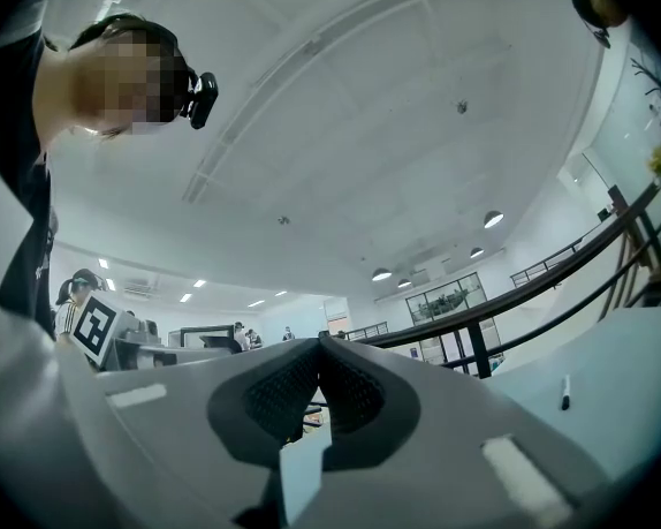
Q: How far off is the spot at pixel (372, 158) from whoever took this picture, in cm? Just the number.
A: 279
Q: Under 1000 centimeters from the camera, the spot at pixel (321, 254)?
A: Yes.
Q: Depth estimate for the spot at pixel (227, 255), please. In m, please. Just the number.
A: 2.86
